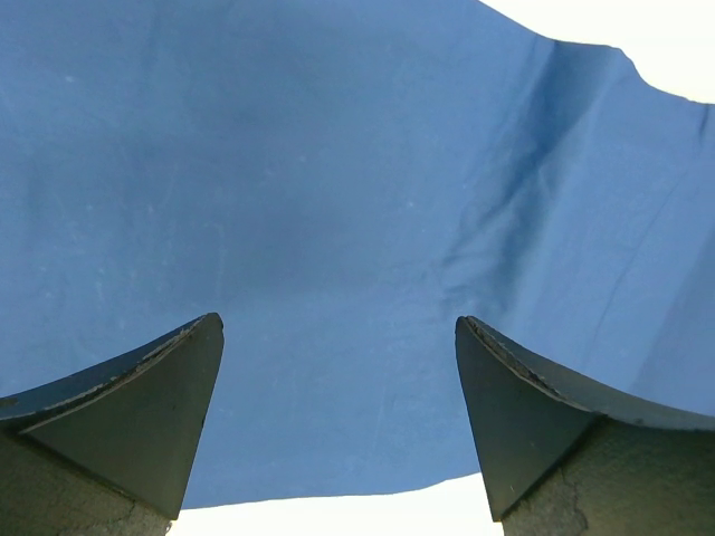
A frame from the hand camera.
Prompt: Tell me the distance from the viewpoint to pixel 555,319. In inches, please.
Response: 14 in

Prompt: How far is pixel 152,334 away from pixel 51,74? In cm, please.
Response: 14 cm

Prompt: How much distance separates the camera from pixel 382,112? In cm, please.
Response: 26 cm

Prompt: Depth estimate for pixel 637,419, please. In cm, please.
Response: 6 cm

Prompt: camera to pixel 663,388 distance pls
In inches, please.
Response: 18 in

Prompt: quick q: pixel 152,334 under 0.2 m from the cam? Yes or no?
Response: No

